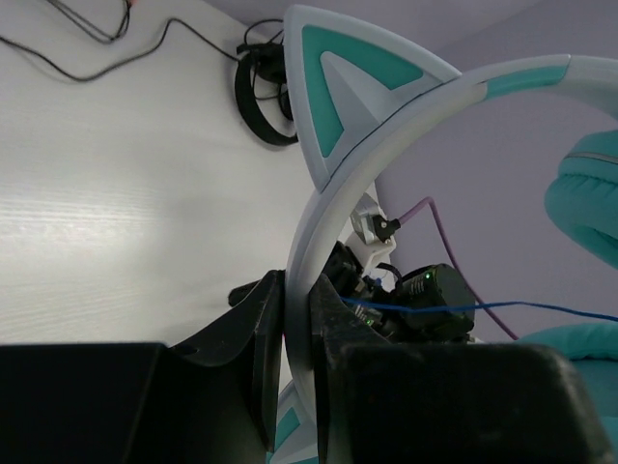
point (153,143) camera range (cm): 45.4
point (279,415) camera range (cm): 15.3
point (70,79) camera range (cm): 38.8
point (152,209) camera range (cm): 43.5
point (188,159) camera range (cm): 49.4
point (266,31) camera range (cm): 67.4
